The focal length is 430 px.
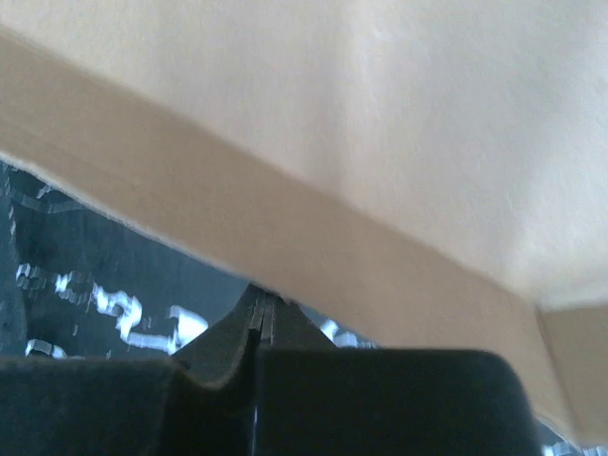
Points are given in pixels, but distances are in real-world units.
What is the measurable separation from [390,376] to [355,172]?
126mm

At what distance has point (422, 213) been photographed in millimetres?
158

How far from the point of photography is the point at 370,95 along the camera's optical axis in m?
0.15

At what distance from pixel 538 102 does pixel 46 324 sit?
219 mm

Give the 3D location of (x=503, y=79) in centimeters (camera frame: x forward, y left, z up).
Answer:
(14.2, -6.5, 4.8)

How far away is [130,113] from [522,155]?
0.13m

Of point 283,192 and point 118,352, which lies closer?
point 283,192

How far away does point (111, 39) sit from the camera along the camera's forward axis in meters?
0.14

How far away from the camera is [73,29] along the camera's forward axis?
14.1cm

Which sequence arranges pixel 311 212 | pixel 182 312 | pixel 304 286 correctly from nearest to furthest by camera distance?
pixel 304 286
pixel 311 212
pixel 182 312

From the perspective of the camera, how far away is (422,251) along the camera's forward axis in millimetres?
156

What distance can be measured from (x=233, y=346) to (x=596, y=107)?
5.50 inches

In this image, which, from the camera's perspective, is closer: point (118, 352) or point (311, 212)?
point (311, 212)

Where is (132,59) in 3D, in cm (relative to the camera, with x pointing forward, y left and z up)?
(14.4, 5.8, 5.7)

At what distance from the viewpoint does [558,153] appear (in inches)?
5.87

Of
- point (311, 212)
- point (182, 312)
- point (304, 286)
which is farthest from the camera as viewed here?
point (182, 312)

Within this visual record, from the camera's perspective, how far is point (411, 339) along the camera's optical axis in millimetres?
126

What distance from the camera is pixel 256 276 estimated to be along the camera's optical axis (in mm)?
120

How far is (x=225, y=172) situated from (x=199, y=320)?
75 mm

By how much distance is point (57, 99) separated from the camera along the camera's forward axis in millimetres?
133

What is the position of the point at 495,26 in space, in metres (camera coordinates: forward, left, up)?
(0.137, -0.060, 0.063)

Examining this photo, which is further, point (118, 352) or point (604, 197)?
point (118, 352)

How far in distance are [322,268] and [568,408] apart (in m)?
0.09
